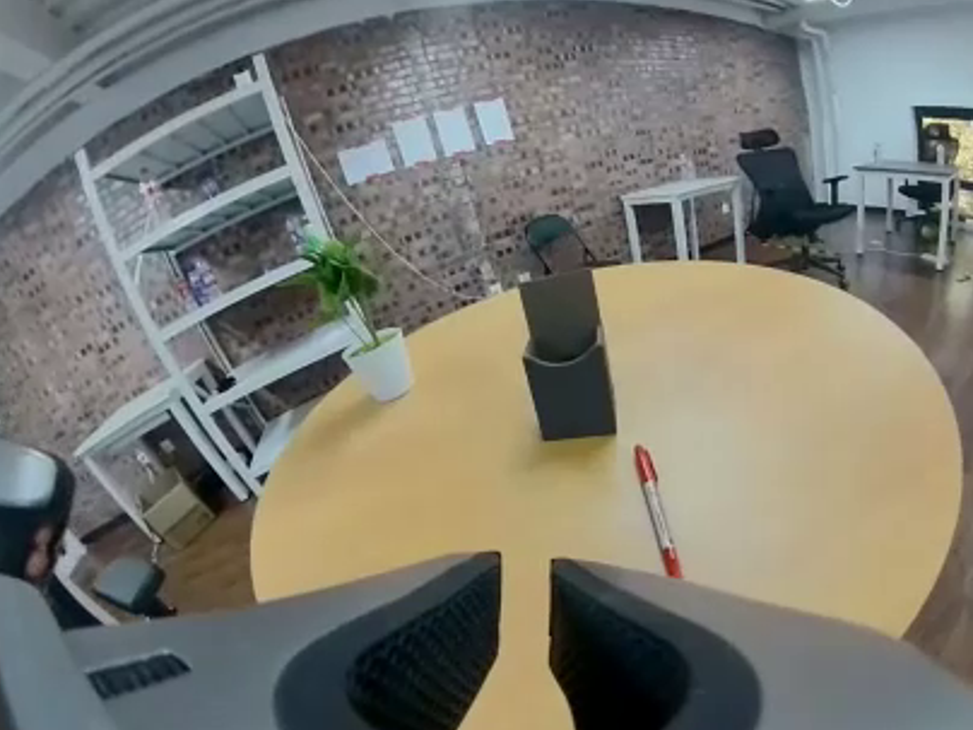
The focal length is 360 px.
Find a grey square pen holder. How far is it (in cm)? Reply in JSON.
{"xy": [574, 396], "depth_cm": 35.6}
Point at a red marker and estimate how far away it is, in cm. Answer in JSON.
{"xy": [644, 461], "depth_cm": 32.0}
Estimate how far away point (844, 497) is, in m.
0.224
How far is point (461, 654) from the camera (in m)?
0.083
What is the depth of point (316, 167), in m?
1.747
